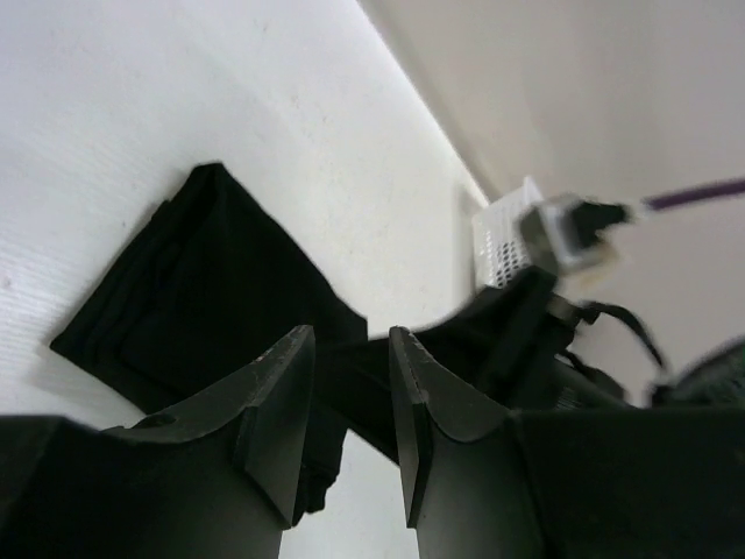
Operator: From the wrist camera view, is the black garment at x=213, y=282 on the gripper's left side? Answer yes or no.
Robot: Yes
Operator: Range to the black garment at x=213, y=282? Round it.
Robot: The black garment at x=213, y=282 appears at a camera distance of 11 inches.
